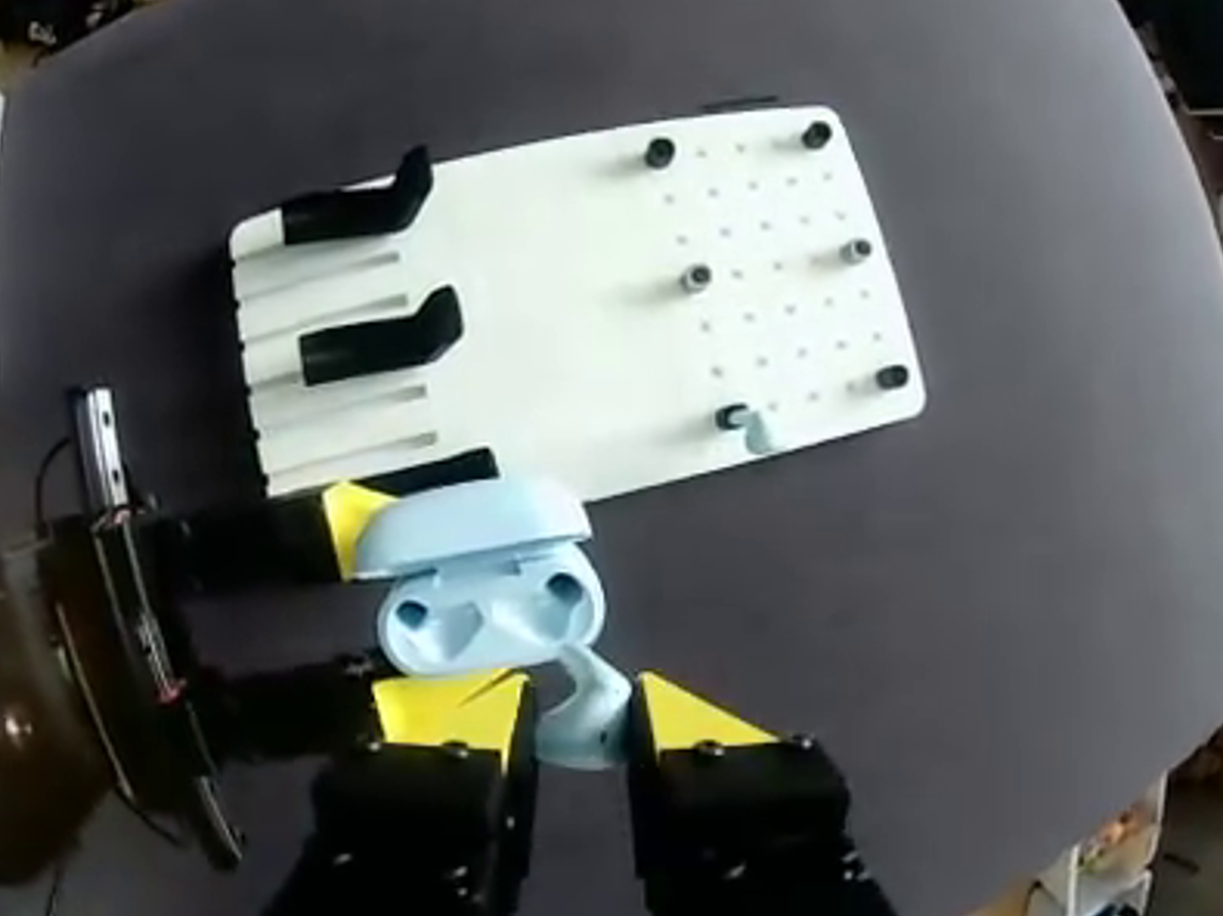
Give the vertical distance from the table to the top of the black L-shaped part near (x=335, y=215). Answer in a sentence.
Its top is 4.4 cm up.

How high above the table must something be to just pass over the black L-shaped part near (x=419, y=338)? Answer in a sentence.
It reaches 4.5 cm.

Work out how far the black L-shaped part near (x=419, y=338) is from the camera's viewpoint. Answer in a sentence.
The black L-shaped part near (x=419, y=338) sits about 24.1 cm away.

